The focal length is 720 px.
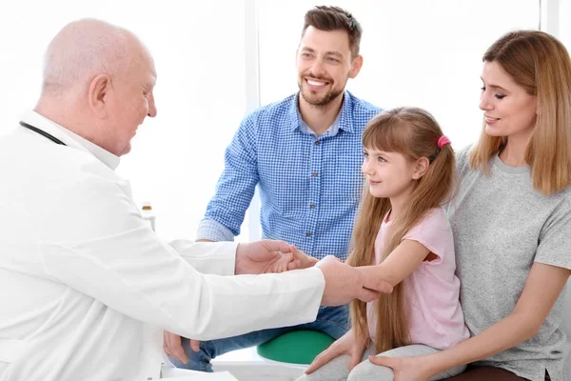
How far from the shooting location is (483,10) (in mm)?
3723

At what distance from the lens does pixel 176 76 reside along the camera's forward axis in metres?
3.77

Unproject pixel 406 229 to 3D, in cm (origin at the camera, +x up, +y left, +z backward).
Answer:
(-11, -33, -199)

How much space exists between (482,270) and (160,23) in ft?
7.80

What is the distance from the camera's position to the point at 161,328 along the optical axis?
1721mm

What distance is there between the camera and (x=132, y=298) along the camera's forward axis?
152 centimetres

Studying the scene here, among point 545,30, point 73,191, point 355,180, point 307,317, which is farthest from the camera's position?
point 545,30

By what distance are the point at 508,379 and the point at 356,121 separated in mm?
1261

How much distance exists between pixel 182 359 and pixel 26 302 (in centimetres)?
77

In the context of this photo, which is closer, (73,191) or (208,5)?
(73,191)

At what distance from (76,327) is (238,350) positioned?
1213 mm

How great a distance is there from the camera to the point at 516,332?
72.8 inches

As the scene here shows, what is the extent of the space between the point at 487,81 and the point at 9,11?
263cm

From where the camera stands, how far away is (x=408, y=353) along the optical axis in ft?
6.25

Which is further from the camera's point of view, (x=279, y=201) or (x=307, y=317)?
(x=279, y=201)

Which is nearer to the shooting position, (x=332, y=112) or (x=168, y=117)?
(x=332, y=112)

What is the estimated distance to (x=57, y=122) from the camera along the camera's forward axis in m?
1.63

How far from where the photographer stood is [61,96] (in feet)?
5.33

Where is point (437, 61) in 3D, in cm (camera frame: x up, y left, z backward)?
(66, -78, -371)

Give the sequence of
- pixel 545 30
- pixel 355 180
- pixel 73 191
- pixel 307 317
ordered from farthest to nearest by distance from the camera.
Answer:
pixel 545 30
pixel 355 180
pixel 307 317
pixel 73 191

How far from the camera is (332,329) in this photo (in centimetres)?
258

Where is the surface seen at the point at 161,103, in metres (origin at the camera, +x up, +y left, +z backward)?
(0.45, 0.65, -3.78)

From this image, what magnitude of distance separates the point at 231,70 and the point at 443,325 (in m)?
2.20
